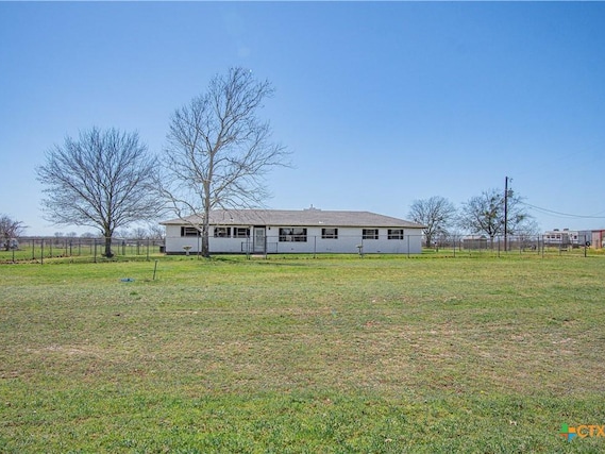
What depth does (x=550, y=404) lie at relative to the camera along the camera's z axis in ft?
12.0

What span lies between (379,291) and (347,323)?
3674mm

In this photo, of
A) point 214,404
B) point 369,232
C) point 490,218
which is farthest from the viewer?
point 490,218

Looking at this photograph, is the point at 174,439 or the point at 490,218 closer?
the point at 174,439

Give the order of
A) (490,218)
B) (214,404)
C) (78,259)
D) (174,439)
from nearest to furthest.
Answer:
(174,439), (214,404), (78,259), (490,218)

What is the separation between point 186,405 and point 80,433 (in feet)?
2.71

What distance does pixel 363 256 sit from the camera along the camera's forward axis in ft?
91.8

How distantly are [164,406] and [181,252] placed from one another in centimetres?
2987

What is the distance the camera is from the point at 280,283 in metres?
12.2

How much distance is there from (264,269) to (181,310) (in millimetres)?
9581

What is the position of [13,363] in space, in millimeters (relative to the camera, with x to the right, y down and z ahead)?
(-3387, 1596, 4838)

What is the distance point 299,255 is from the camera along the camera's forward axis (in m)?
29.8

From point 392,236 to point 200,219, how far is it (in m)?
16.4

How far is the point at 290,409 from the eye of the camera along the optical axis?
3.52 metres

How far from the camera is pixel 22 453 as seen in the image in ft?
9.30

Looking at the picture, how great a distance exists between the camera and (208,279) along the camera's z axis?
13.5 metres

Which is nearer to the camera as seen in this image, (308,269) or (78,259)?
(308,269)

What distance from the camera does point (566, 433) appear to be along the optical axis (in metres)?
3.14

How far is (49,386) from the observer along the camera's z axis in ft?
13.5

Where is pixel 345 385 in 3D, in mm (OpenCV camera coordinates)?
(431, 1603, 4126)

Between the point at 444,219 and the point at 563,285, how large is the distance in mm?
51499

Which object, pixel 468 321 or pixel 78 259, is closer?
pixel 468 321

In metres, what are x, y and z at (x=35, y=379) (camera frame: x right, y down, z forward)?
(-2.79, 1.59, 4.32)
